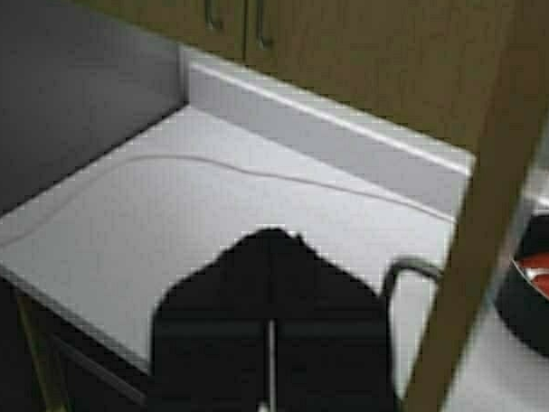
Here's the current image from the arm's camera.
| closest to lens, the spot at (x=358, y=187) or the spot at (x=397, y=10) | spot at (x=397, y=10) |
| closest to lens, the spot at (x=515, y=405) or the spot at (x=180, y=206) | spot at (x=515, y=405) |
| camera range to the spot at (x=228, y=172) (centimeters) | 118.1 |
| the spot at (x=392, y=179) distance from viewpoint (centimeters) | 108.1 |
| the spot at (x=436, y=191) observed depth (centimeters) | 104.2 |
